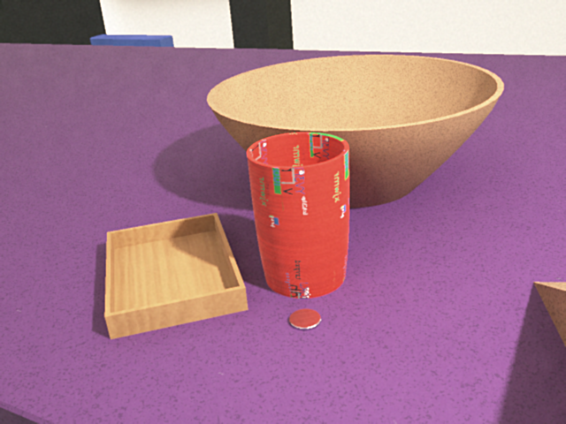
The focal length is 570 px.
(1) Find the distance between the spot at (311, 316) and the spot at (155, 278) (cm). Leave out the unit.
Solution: 11.5
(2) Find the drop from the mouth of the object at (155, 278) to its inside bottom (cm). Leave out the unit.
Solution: 1.3
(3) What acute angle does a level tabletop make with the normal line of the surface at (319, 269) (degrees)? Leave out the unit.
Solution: 5
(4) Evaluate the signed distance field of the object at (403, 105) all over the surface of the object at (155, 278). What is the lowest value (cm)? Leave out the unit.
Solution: 5.3
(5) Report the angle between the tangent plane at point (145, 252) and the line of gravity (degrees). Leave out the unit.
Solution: 90
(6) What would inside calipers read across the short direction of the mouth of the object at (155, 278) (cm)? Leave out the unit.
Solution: 7.7
